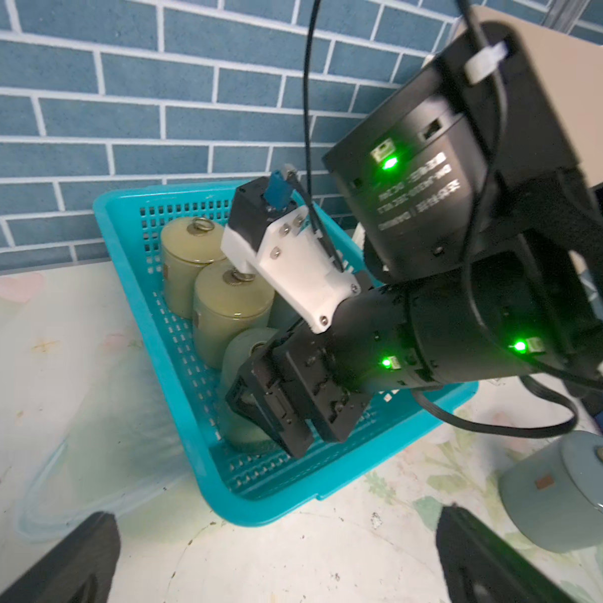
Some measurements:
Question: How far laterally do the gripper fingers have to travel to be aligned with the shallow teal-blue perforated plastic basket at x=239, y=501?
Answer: 2.2 cm to the left, roughly.

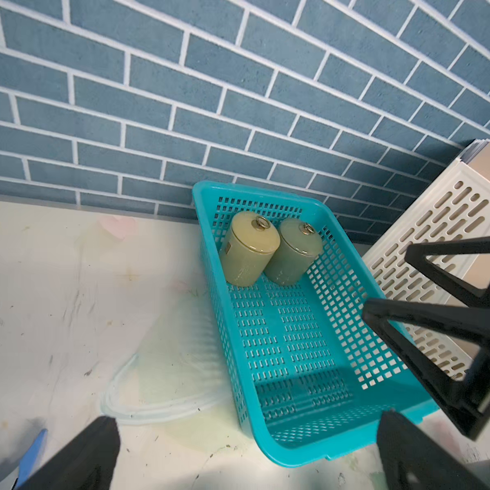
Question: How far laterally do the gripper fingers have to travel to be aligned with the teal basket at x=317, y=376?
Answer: 10.3 cm to the right, roughly.

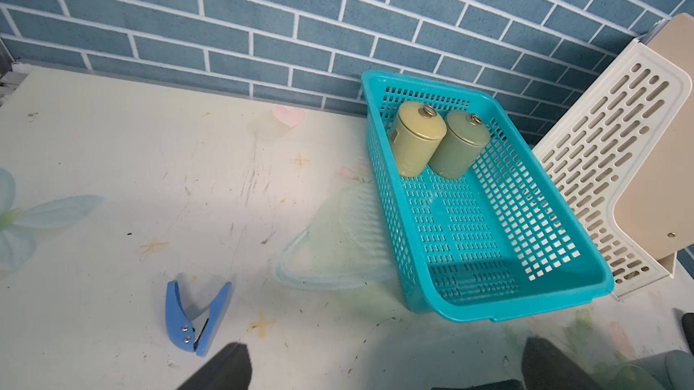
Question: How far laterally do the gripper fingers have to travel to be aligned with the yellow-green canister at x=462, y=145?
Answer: 12.1 cm to the right, roughly.

